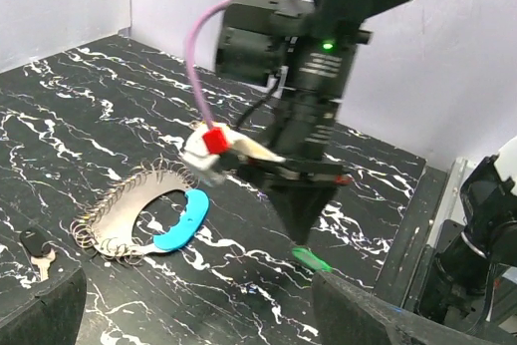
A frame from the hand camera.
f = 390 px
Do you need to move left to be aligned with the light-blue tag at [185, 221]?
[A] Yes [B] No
[A]
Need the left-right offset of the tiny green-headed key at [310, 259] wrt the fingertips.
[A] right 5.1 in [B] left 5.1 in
[A]
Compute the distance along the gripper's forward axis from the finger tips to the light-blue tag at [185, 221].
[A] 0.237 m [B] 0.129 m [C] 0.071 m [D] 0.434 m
[A]
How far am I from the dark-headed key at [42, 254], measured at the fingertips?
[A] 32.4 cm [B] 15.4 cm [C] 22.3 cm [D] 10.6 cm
[A]
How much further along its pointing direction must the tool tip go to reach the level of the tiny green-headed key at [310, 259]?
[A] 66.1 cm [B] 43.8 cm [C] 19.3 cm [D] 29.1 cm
[C]
